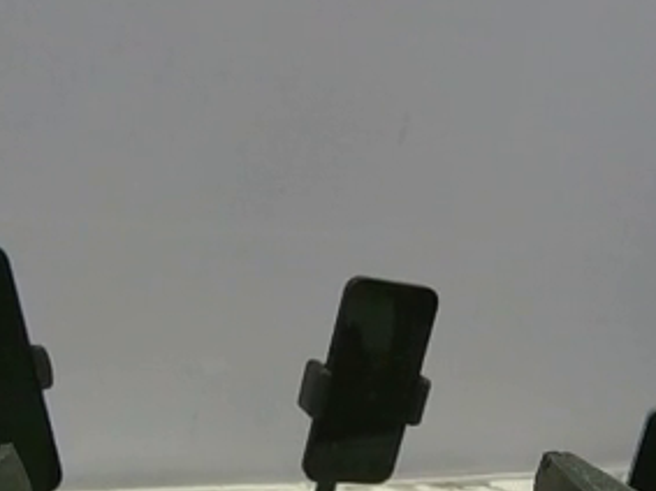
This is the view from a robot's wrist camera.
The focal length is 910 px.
Let me know the depth of point 188,457. Tell me briefly.
Point 188,457 sits about 77.6 cm away.
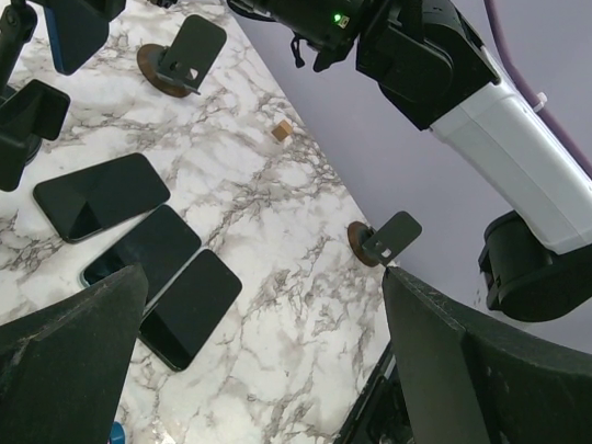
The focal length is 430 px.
Let me know the depth of point 260,98. Tell me briefly.
Point 260,98 sits about 80.6 cm away.
